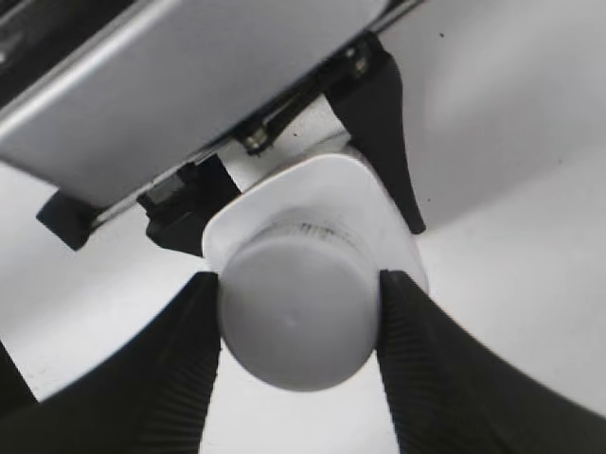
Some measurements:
Prompt: Wider than 0.7 inches? I mean the cap near x=296, y=318.
Response: yep

